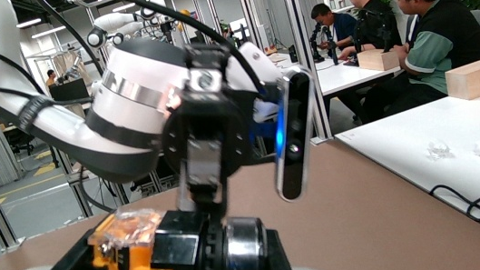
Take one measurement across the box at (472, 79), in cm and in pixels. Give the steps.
True size ≈ 11.8 cm
Opposite edges: (468, 64), (478, 96)
Size in the image = √((478 - 468)² + (96 - 64)²) = 34 px
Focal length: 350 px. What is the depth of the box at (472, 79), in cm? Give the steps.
Depth = focal length · true size / size in the image = 350 · 11.8 / 34 = 121.5 cm
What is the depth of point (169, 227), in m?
0.14
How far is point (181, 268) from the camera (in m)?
0.13
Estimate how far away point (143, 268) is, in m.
0.13
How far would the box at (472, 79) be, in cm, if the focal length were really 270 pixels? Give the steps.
Depth = focal length · true size / size in the image = 270 · 11.8 / 34 = 93.7 cm
